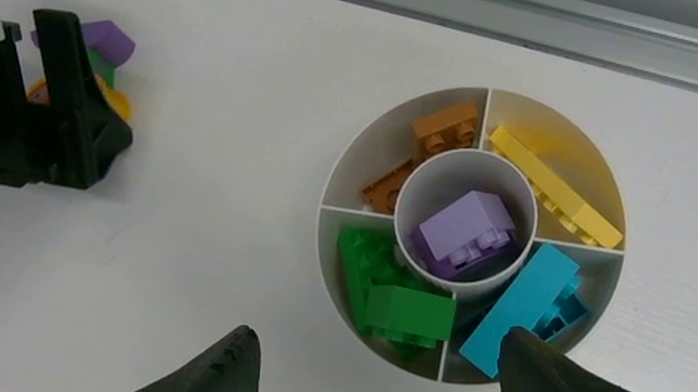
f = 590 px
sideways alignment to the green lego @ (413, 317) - 15 mm to the right
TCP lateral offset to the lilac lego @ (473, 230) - 42 mm to the right
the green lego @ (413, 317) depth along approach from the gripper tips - 70 mm
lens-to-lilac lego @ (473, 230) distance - 262 mm
